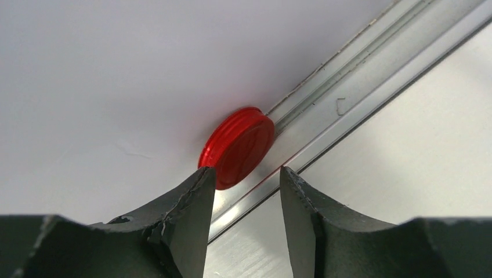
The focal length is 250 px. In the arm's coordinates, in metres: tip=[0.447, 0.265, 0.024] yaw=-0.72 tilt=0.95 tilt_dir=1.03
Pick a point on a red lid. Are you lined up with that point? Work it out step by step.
Red lid: pixel (239, 142)
Going straight down, the gripper lands at: (258, 170)
Error right in the image ≈ -0.005 m
Error up in the image ≈ 0.018 m
Image right, in the arm's axes = (cos(yaw), sin(yaw)) = (cos(-0.72), sin(-0.72)) = (0.752, -0.659)
Image up, in the arm's axes = (-sin(yaw), cos(yaw)) = (0.659, 0.752)
Move = error right × image right + error up × image up = -0.005 × (0.752, -0.659) + 0.018 × (0.659, 0.752) = (0.008, 0.017) m
Target = tip + move = (0.447, 0.265) + (0.008, 0.017) = (0.455, 0.282) m
Distance to move = √(0.008² + 0.017²) = 0.019 m
Lined up (within 0.02 m)? 0.019 < 0.02, so yes
